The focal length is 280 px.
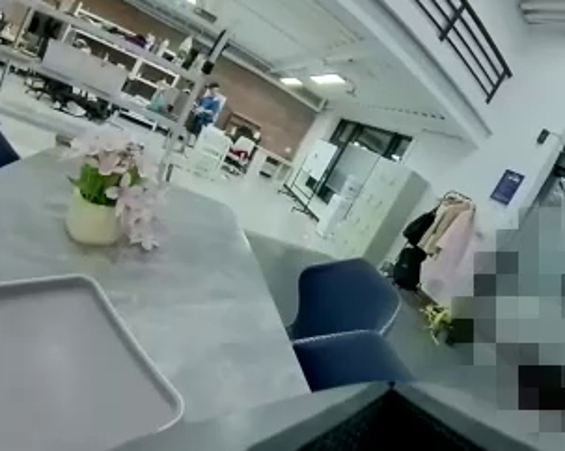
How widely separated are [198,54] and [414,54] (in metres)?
2.161

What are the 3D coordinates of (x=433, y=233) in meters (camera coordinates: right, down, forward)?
(1.748, 0.081, 2.974)

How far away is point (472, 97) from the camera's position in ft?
9.794

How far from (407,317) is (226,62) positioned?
6046 millimetres

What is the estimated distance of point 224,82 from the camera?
5.981m

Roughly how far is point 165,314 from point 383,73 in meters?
4.274

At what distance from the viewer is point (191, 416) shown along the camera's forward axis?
302 millimetres

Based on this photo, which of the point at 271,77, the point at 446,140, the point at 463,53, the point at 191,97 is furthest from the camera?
the point at 271,77

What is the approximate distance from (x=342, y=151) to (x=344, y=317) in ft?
18.788

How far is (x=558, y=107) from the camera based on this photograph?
233.6cm

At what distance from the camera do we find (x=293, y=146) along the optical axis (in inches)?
261.35

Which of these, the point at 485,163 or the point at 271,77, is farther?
the point at 271,77

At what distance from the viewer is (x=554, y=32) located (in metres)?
2.528

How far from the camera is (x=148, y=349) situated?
37.3cm

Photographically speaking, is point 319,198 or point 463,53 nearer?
point 463,53

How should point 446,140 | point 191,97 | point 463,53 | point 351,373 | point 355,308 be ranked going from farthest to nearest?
point 446,140
point 463,53
point 191,97
point 355,308
point 351,373

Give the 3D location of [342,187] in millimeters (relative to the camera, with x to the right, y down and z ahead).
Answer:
(1167, -787, 5625)

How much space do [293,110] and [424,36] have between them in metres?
4.121

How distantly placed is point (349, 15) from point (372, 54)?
34.42 inches

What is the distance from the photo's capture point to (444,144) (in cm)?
391.6

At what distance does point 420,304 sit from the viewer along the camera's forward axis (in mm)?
3241

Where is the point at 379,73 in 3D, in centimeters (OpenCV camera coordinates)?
(126.7, -226.0, 370.9)
